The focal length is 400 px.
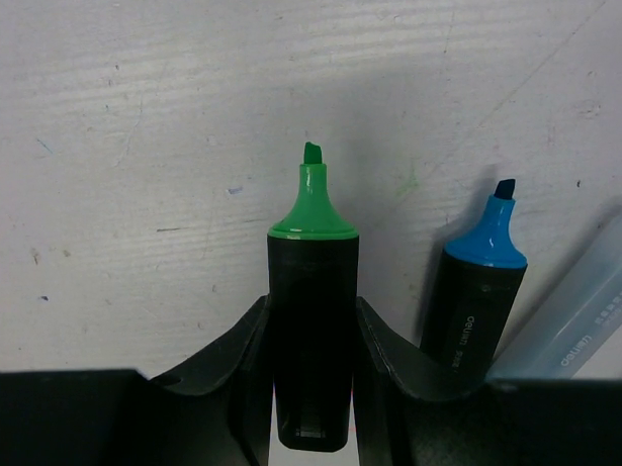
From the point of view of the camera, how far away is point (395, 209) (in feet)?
0.456

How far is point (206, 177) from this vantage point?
0.476ft

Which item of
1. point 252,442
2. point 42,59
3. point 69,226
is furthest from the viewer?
point 69,226

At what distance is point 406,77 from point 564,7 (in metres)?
0.047

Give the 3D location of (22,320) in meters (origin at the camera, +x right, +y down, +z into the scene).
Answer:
(-0.132, 0.040, 0.181)

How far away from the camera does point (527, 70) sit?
4.68 inches

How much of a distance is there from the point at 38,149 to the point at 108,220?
36mm

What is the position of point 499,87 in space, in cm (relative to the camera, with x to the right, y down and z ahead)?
(5.8, -4.5, 12.2)

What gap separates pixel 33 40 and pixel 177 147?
5.9cm

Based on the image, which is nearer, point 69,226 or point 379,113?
point 379,113

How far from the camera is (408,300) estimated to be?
150 mm

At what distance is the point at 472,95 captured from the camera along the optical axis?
0.123 m

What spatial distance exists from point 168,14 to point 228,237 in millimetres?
77

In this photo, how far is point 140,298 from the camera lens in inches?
6.60

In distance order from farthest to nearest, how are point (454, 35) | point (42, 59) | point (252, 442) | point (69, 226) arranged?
point (69, 226), point (42, 59), point (454, 35), point (252, 442)

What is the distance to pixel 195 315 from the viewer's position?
6.55 inches

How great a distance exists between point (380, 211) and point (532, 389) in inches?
4.32

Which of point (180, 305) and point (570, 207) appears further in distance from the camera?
point (180, 305)

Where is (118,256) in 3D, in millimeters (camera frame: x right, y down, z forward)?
(-78, 9, 162)

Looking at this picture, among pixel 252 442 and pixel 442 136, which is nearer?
pixel 252 442

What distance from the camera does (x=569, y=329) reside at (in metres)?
0.134

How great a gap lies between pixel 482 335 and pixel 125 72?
0.152 metres

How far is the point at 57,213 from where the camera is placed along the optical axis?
159 millimetres
